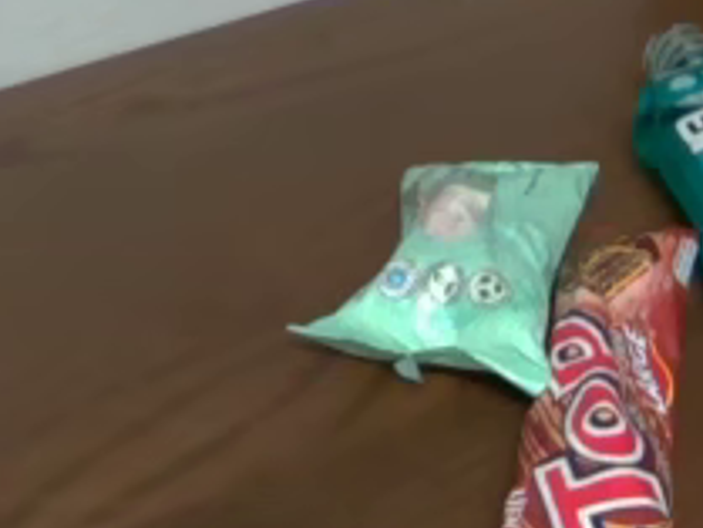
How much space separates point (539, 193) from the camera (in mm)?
402

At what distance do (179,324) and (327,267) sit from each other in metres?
0.06

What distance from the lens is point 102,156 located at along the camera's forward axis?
524 millimetres

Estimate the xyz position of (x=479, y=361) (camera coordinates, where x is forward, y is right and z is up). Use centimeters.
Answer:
(35.2, 3.8, -3.0)

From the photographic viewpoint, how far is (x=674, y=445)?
13.31 inches

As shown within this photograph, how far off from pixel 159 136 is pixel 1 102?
11.8 cm

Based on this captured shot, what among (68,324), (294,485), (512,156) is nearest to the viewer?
(294,485)

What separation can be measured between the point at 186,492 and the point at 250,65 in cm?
30.8

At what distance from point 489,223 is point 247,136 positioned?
178 millimetres

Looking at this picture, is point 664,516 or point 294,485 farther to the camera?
point 294,485

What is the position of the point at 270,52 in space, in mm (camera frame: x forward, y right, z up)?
(600, -46, 118)

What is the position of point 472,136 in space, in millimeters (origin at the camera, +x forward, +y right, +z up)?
(501, 53, 58)

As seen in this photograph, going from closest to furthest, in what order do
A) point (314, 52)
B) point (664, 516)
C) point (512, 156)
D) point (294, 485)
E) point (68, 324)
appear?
1. point (664, 516)
2. point (294, 485)
3. point (68, 324)
4. point (512, 156)
5. point (314, 52)

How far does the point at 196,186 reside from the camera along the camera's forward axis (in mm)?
490

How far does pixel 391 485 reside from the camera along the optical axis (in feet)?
1.10

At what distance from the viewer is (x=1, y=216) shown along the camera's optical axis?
1.594 ft

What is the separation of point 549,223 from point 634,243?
0.094ft

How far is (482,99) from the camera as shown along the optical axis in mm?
528

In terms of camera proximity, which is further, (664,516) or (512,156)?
(512,156)

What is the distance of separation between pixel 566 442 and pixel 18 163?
0.32m

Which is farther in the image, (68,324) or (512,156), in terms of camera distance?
(512,156)

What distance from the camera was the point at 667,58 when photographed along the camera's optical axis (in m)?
0.48

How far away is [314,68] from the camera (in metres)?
0.58
